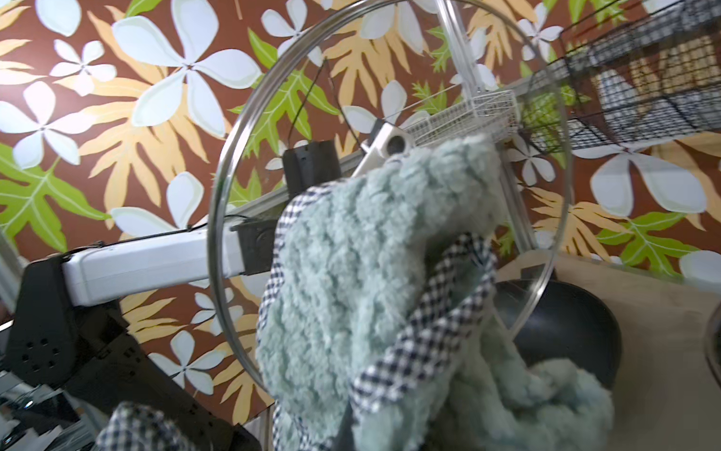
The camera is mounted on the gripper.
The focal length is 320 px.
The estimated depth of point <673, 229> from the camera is 21 in.
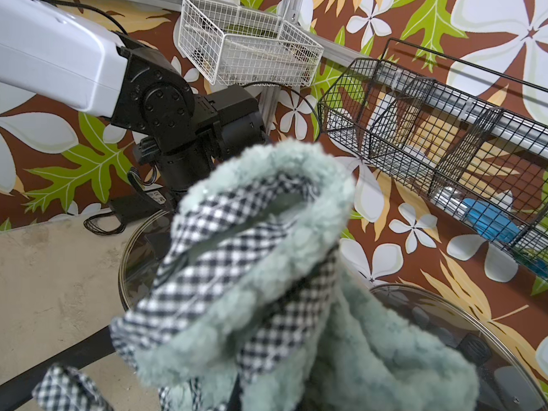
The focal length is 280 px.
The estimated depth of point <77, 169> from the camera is 23 in.
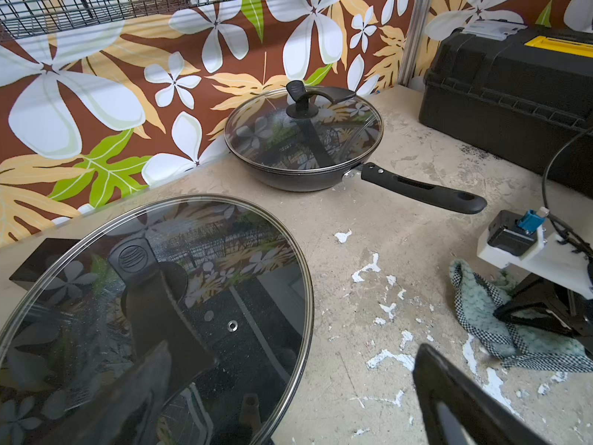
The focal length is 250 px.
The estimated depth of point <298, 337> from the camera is 9 in.
